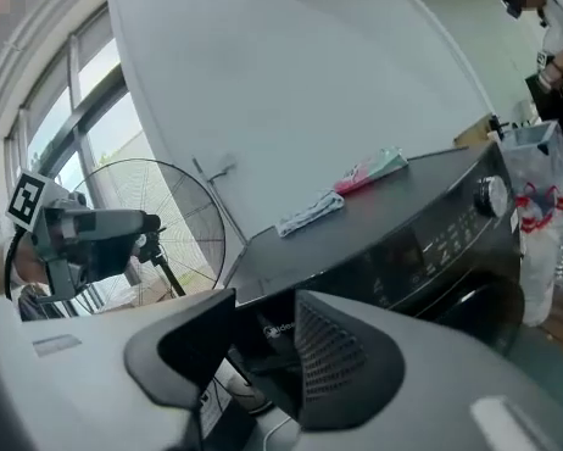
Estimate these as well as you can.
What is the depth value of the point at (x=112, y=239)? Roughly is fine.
around 149 mm
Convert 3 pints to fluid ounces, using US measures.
48 fluid ounces
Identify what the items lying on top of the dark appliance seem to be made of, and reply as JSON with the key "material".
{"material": "fabric"}
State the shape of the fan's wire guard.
Round
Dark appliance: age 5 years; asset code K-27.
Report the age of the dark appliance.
The dark appliance is 5 years old.
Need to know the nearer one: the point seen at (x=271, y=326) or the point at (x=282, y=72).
the point seen at (x=271, y=326)
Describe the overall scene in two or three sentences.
A tilted wide-angle view shows a dark Midea appliance with a control dial against a pale wall, with crumpled cloths lying on top. On the left are a large fan, tall windows and another gripper-like device with a black-and-white marker. Clear plastic containers and bags are at the right, and the gripper's own jaws fill the bottom of the view.
